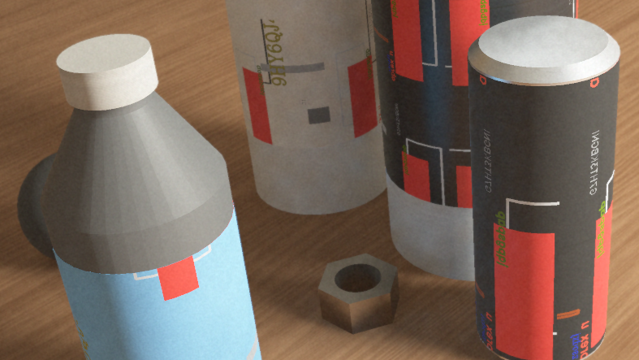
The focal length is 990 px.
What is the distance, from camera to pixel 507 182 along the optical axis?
355 mm

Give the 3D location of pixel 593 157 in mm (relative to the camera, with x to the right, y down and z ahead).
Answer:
(96, -8, 347)

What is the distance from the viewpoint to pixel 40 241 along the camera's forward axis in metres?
0.473

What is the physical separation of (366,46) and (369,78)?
1.7cm

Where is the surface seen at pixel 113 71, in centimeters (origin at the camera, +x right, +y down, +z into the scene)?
(-6.4, -3.4, 30.5)

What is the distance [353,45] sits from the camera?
474 millimetres

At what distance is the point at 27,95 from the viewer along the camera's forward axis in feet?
2.239

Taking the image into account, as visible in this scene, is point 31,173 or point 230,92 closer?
point 31,173

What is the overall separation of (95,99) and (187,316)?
0.265 ft

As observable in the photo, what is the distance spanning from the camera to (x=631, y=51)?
2.099 ft

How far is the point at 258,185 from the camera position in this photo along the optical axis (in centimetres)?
53.1

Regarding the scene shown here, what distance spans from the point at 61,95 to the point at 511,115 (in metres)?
0.417

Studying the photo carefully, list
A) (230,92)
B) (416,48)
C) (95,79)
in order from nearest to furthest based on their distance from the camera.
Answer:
1. (95,79)
2. (416,48)
3. (230,92)

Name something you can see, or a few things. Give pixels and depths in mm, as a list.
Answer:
- nut (361,305): 423 mm
- can (542,186): 350 mm
- bottle (144,227): 315 mm

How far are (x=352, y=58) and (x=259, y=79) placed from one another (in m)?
0.047

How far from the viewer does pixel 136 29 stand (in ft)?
2.514

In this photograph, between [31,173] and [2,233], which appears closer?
[31,173]

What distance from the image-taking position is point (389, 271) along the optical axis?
438 mm
